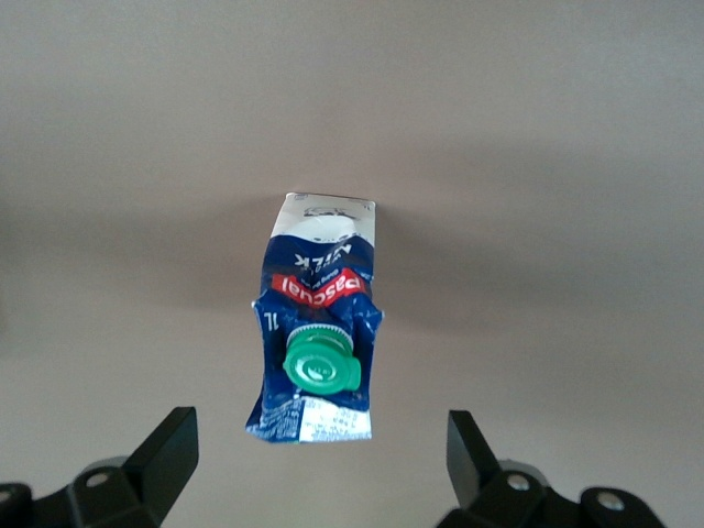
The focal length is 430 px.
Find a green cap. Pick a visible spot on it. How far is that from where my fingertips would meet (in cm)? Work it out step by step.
Where the fingertips would meet: pixel (326, 420), depth ≈ 16.4 cm
Green cap: pixel (321, 365), depth ≈ 19.4 cm
Forward = object depth - fingertip depth = 19.4 - 16.4 = 3.0 cm
Right of the fingertips ≈ -0.4 cm
Down from the fingertips ≈ -1.4 cm
Total distance = sqrt(forward^2 + right^2 + down^2) = sqrt(3.0^2 + (-0.4)^2 + (-1.4)^2) = 3.3 cm
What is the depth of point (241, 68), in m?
0.319
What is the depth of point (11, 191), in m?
0.361
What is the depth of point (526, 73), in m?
0.318
